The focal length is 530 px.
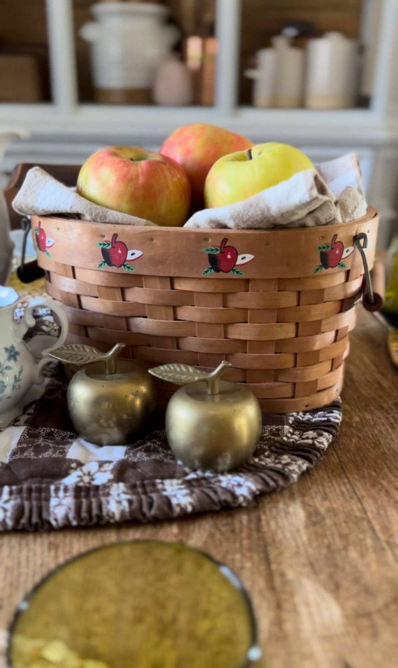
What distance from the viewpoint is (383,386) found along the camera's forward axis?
1.70 feet

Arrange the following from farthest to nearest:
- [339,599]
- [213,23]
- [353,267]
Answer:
1. [213,23]
2. [353,267]
3. [339,599]

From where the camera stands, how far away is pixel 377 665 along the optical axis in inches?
9.6

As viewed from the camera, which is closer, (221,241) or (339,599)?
(339,599)

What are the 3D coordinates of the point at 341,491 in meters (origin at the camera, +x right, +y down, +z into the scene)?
(0.10, 0.11, 0.36)

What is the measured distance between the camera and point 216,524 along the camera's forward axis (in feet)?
1.10

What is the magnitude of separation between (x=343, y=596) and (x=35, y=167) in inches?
15.9

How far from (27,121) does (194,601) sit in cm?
137

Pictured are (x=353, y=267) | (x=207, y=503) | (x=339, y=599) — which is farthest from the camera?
(x=353, y=267)

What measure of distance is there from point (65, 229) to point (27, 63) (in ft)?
3.77

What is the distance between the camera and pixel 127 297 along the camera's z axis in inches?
17.3

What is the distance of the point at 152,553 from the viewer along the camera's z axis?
0.29m

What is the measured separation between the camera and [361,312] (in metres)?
0.73

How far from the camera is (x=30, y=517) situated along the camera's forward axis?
1.09 feet

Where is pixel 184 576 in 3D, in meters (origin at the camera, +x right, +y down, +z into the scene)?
(-0.01, 0.12, 0.27)

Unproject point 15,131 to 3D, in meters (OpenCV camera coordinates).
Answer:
(-0.21, -0.23, 0.61)

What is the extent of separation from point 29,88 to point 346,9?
0.87 meters

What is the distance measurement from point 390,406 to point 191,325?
20 cm

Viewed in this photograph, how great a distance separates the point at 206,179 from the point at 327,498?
0.92ft

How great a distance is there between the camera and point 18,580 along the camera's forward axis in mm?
289

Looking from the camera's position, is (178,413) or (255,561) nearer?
(255,561)

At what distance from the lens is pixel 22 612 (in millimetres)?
255

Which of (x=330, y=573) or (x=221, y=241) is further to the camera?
(x=221, y=241)
